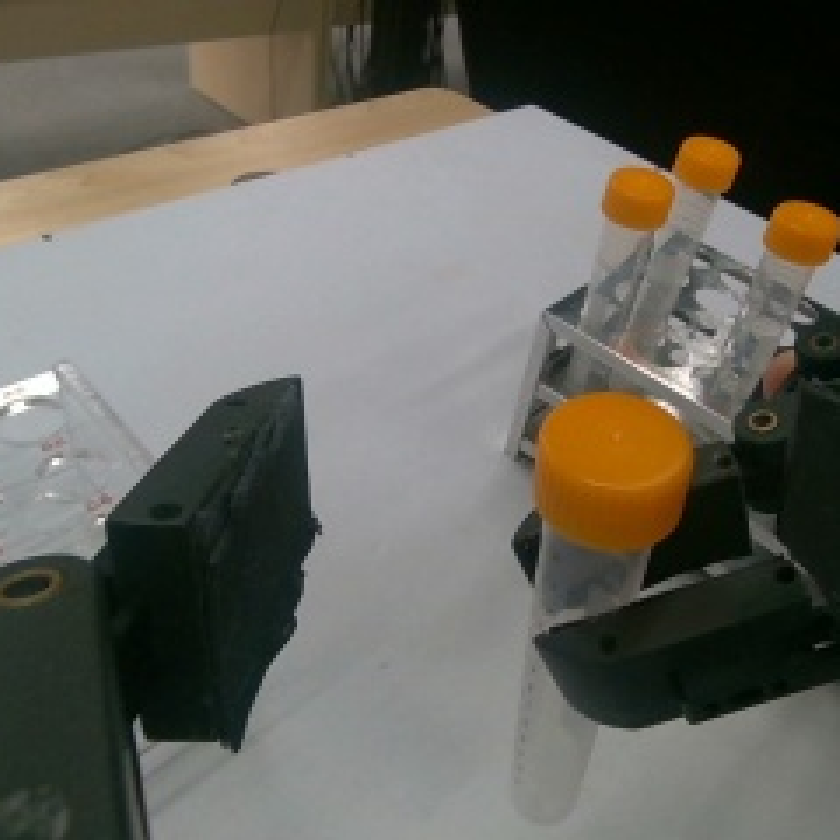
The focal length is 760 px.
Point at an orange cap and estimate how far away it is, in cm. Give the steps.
Pixel: (614, 460)
Edge pixels: (614, 393), (614, 551)
Apparent span = 551 - 393 = 158 px
Physical span ~ 2.2 cm
Depth = focal length * physical span / apparent span = 760 * 2.2 / 158 = 10.6 cm
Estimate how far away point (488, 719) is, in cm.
23.4
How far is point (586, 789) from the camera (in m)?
0.223
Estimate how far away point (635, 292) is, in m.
0.259
